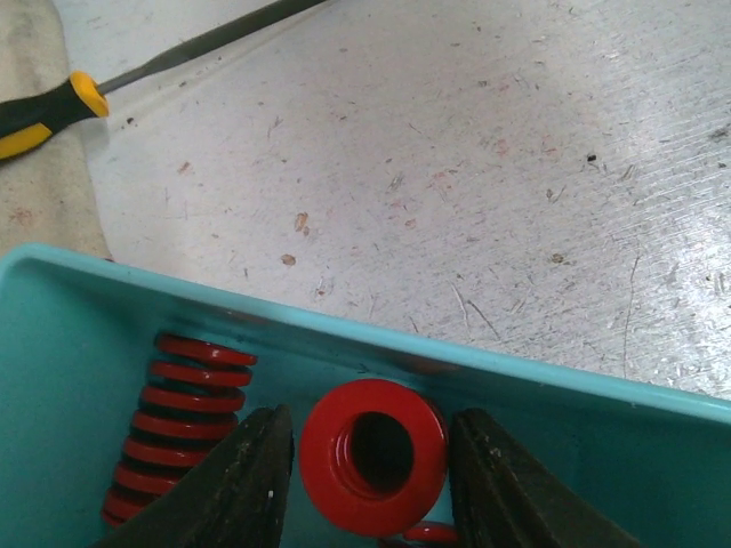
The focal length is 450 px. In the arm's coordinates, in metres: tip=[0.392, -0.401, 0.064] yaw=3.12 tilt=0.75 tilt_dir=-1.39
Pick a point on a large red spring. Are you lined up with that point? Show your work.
Large red spring: pixel (191, 399)
Going straight down, the gripper lands at: (376, 435)
Gap right in the picture: about -0.054 m
Gap up in the picture: about 0.008 m
Picture right, in the arm's axes = (cos(yaw), sin(yaw)) = (cos(3.12), sin(3.12)) = (-1.000, 0.022)
Picture up, in the arm's axes = (-sin(yaw), cos(yaw)) = (-0.022, -1.000)
Move = gap right * picture right + gap up * picture up = -0.054 * (-1.000, 0.022) + 0.008 * (-0.022, -1.000) = (0.054, -0.009) m
New position = tip + move = (0.392, -0.401) + (0.054, -0.009) = (0.446, -0.410) m
Distance to move = sqrt(0.054^2 + (-0.009)^2) = 0.055 m
Lined up (within 0.02 m)? 0.055 >= 0.02, so no
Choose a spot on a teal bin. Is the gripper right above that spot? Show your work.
Teal bin: pixel (70, 316)
Going straight down, the gripper lands at: (376, 435)
Gap right in the picture: about -0.070 m
Gap up in the picture: about 0.026 m
Picture right, in the arm's axes = (cos(yaw), sin(yaw)) = (cos(3.12), sin(3.12)) = (-1.000, 0.022)
Picture up, in the arm's axes = (-sin(yaw), cos(yaw)) = (-0.022, -1.000)
Move = gap right * picture right + gap up * picture up = -0.070 * (-1.000, 0.022) + 0.026 * (-0.022, -1.000) = (0.069, -0.028) m
New position = tip + move = (0.392, -0.401) + (0.069, -0.028) = (0.461, -0.429) m
Distance to move = sqrt(0.069^2 + (-0.028)^2) = 0.074 m
Lined up (within 0.02 m)? 0.074 >= 0.02, so no
